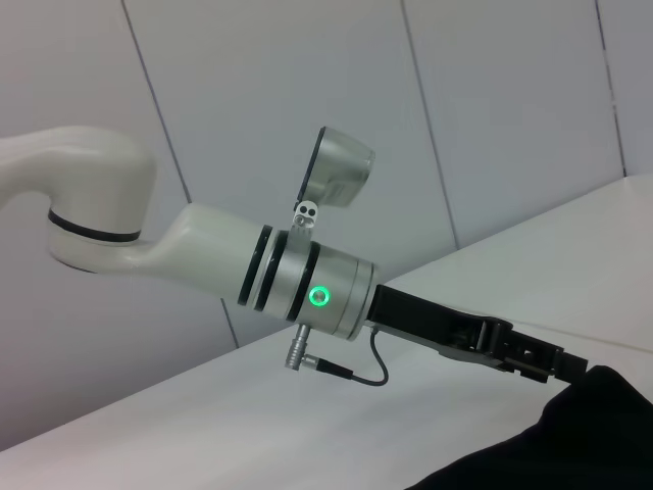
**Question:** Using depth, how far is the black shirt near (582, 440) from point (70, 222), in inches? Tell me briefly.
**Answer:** 14.4 inches or so.

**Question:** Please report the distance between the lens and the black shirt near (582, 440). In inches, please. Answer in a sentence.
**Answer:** The depth is 16.4 inches.

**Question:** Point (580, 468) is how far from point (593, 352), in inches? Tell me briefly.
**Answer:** Estimated: 7.2 inches.

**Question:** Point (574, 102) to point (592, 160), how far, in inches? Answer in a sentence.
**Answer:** I'd say 4.5 inches.

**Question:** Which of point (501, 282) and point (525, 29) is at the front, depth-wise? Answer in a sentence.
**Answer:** That's point (501, 282).

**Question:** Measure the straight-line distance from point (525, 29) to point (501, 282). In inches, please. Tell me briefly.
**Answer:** Around 19.1 inches.

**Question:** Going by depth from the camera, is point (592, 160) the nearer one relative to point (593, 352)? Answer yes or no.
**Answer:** No

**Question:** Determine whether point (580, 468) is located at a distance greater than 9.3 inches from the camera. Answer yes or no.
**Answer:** Yes

